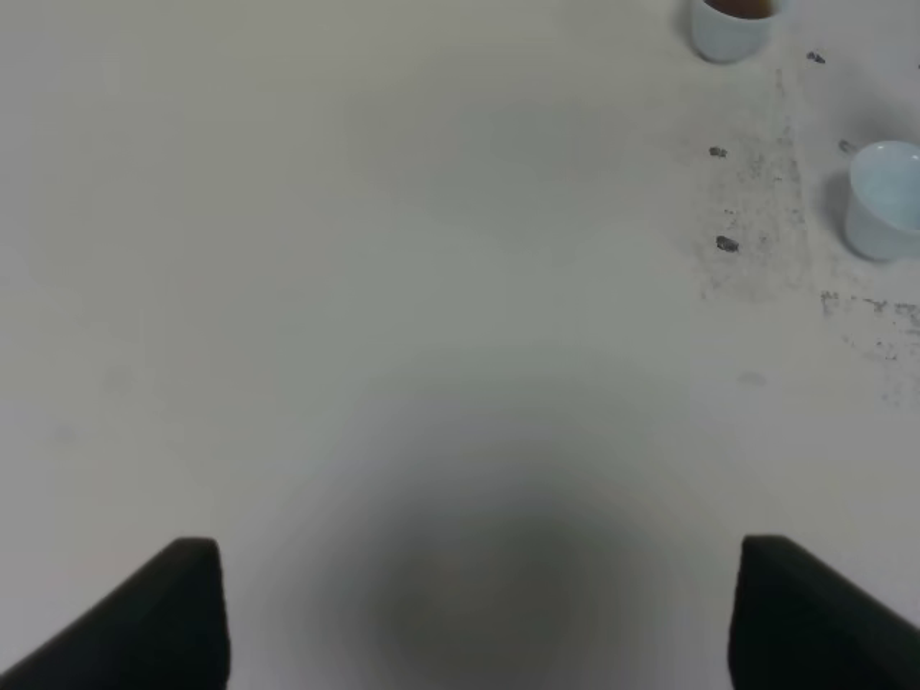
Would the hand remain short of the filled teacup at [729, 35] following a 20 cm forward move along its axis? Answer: yes
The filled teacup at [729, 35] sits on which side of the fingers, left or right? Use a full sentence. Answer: With the gripper as reference, the filled teacup at [729, 35] sits to the right.
